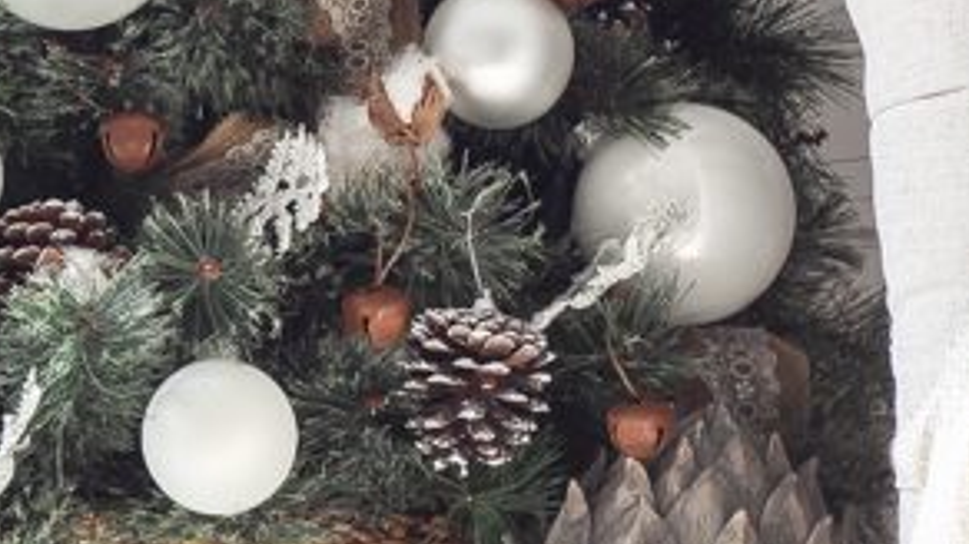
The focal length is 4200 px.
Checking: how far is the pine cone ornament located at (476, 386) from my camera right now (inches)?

Estimated at 73 inches.

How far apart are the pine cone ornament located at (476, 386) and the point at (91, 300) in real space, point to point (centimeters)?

About 18 centimeters, straight-line.

